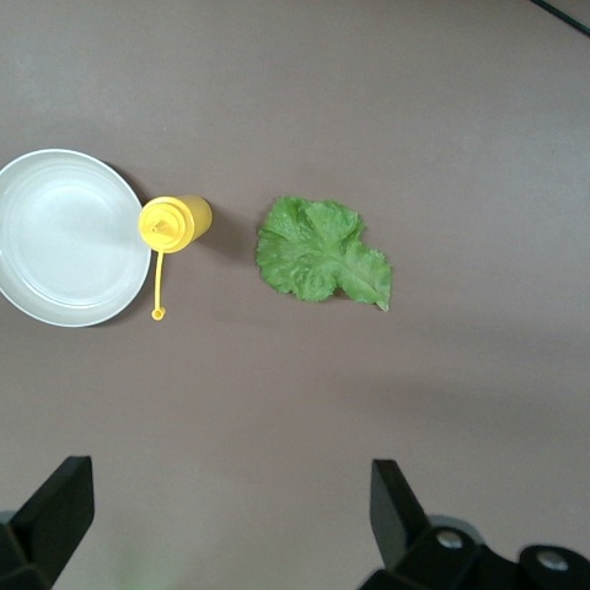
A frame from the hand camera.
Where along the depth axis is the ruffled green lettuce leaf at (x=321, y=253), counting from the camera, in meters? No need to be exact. 0.53 meters
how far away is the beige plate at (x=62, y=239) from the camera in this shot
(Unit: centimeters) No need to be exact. 55 centimeters
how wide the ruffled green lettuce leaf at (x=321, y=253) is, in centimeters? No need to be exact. 14 centimeters
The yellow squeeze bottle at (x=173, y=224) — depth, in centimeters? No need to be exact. 39 centimeters
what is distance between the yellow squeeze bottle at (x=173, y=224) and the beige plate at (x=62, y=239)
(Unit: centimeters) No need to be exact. 22 centimeters
